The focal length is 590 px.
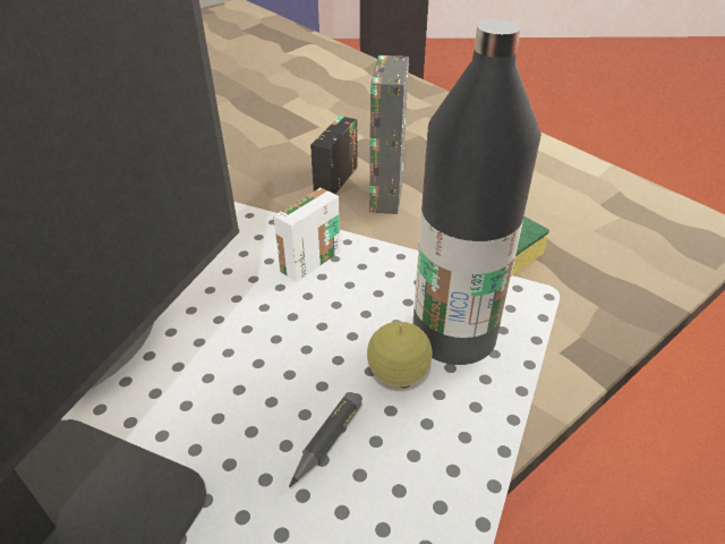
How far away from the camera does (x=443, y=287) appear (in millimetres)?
527

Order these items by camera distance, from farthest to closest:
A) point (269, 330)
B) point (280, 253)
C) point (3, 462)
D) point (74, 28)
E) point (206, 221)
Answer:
point (280, 253), point (269, 330), point (206, 221), point (3, 462), point (74, 28)

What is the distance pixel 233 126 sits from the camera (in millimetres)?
964

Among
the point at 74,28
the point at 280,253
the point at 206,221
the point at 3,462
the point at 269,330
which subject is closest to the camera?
the point at 74,28

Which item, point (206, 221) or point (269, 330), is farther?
point (269, 330)

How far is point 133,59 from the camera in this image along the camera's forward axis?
390mm

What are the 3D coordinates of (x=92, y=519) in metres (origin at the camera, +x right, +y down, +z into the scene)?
(-0.209, 0.191, 0.459)

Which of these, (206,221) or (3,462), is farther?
(206,221)

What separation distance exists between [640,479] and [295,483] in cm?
116.5

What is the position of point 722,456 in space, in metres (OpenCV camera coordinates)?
(0.854, 0.437, 1.412)

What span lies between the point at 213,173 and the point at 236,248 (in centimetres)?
22.4

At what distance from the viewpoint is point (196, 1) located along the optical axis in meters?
0.434

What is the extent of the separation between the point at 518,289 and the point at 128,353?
0.418 m

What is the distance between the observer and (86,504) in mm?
468

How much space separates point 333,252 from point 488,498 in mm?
335

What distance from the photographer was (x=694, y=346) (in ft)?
5.490

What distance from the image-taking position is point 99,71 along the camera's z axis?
36.7 centimetres

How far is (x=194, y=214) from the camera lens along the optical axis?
49.9 centimetres

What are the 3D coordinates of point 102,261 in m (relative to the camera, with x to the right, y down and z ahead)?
(-0.180, -0.007, 0.412)

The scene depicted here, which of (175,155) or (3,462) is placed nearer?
(3,462)

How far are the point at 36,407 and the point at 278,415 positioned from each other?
0.209 metres

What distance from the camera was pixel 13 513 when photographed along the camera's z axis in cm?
40.9

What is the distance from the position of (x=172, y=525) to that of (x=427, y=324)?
0.278 metres
